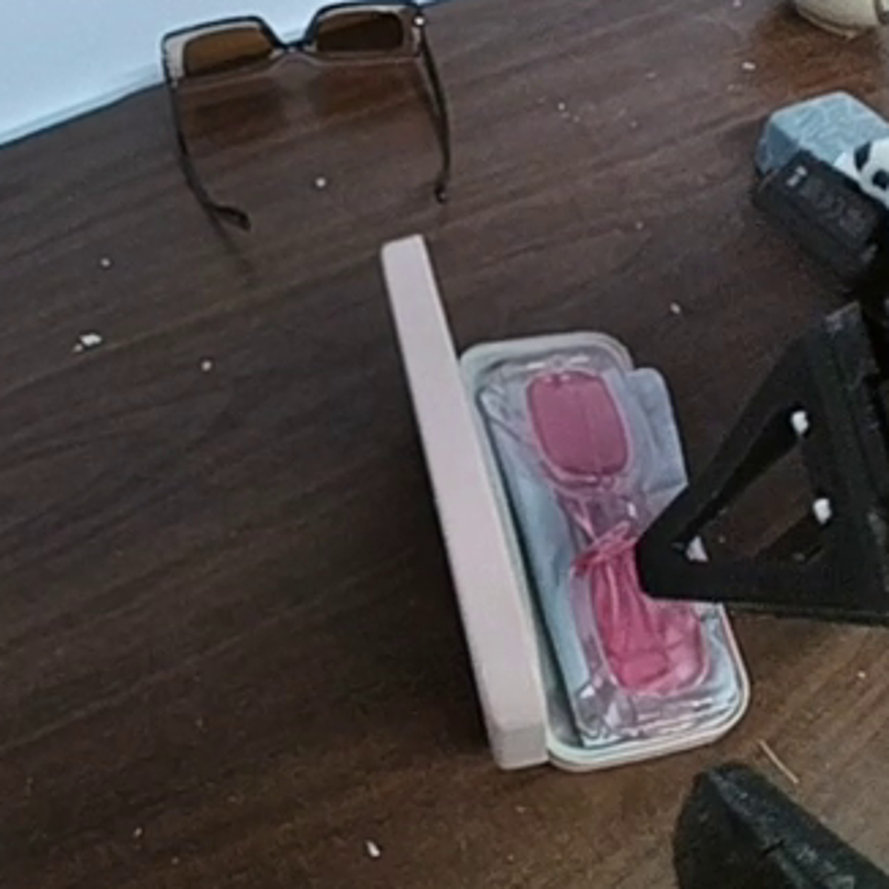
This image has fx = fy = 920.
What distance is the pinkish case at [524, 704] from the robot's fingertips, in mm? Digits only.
119
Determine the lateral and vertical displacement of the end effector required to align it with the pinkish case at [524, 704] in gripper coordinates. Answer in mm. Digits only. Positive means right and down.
(48, 69)
